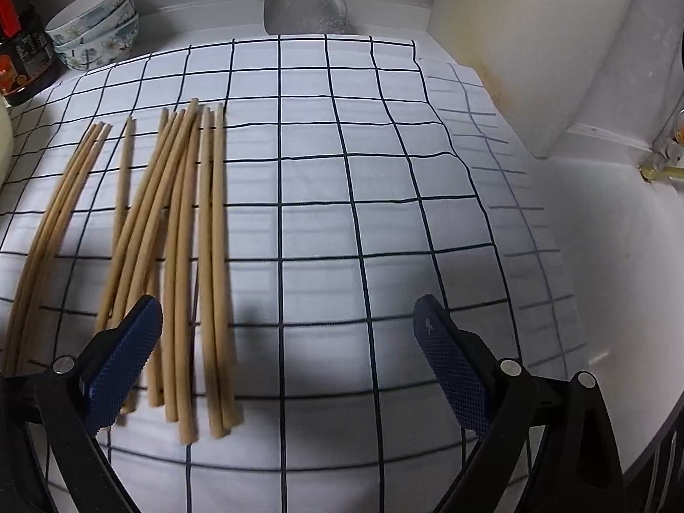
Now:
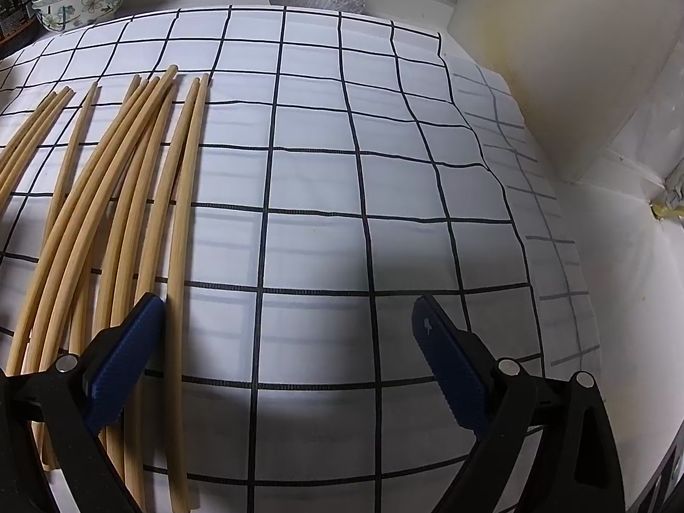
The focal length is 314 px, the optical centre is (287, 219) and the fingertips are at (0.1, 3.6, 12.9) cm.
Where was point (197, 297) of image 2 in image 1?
[235, 268]
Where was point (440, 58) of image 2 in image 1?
[415, 63]
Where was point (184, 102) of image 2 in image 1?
[206, 127]
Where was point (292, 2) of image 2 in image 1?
[285, 27]
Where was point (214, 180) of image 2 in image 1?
[238, 186]
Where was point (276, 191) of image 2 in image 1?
[286, 190]
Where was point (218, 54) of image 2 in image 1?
[229, 84]
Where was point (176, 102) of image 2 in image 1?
[201, 128]
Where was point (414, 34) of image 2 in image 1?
[391, 45]
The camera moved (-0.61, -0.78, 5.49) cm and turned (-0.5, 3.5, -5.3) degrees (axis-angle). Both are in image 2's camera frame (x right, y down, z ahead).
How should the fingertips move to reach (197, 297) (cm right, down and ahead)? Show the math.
Same point in image 1: (235, 268)
Lens distortion: small
Corrected for the turn = (235, 268) rotated by (0.5, -3.5, 5.3) degrees = (211, 260)
Shift in y = 260 - 297 = -37 px
Pixels from centre = 260 - 219 = 41 px
Depth = (focal length * move down - pixels from centre * move ahead) / shift = (314 * (-0.78) - 41 * 5.49) / (-37) = (-244.92 - 225.09) / (-37) = -470.01 / (-37) = 12.7 cm
Right of the camera ≈ -3.9 cm
Down from the camera ≈ 3.3 cm
From the fingertips = (right, down, depth) - fingertips = (-3.9, 3.3, 12.7) - (0.1, 3.6, 12.9) = (-4.0, -0.3, -0.2) cm
Between the fingers? maybe
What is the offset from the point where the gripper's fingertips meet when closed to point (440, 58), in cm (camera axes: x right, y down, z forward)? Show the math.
Same point in image 1: (415, 63)
Lens distortion: too large to triangulate
Estimated depth ≈ 22.8 cm
Right of the camera ≈ 13.5 cm
Down from the camera ≈ -14.3 cm
From the fingertips = (right, down, depth) - fingertips = (13.5, -14.3, 22.8) - (0.1, 3.6, 12.9) = (13.4, -17.9, 9.9) cm
Between the fingers? no
